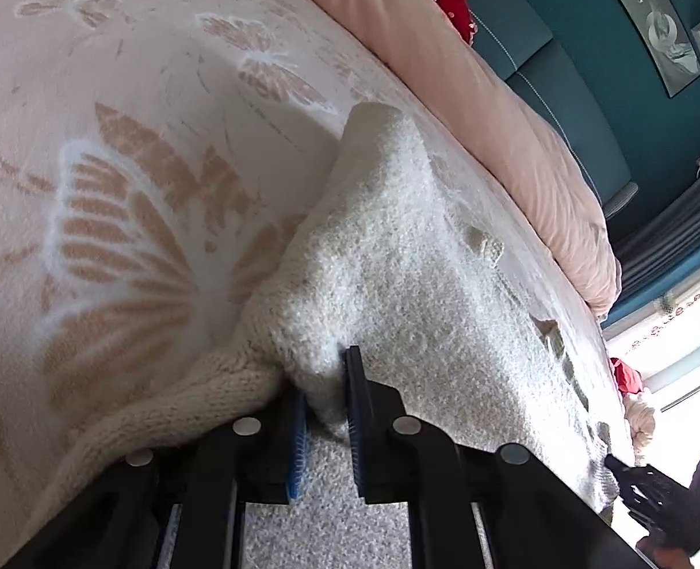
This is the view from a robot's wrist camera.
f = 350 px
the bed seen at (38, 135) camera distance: 0.075 m
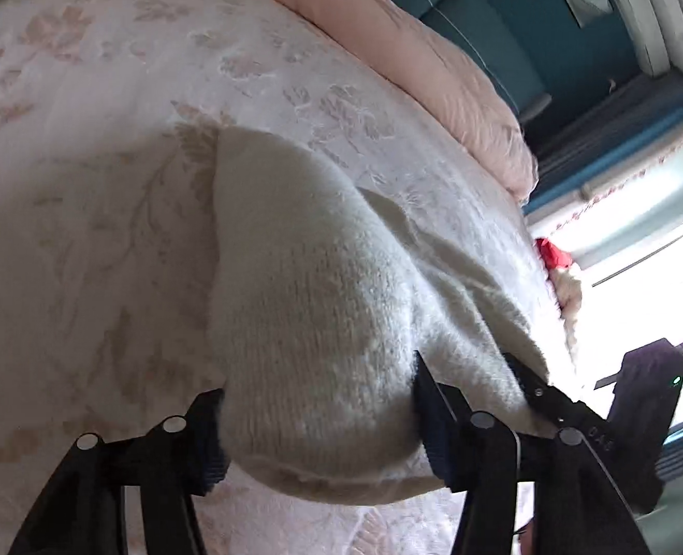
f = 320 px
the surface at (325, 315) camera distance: 0.104 m
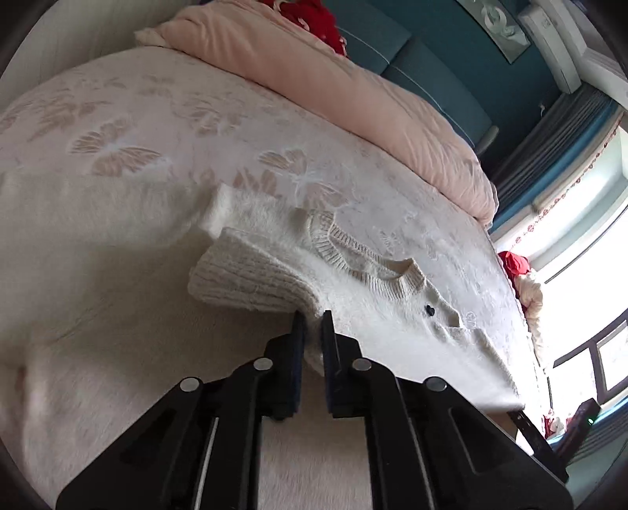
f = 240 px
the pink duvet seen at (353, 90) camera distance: 0.540 m
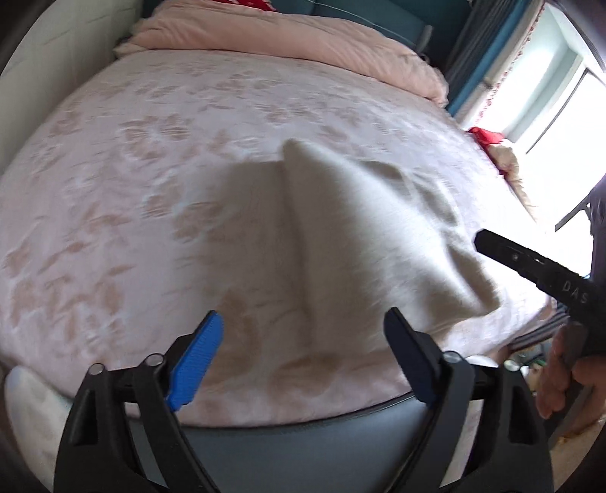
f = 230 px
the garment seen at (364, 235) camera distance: 0.195 m
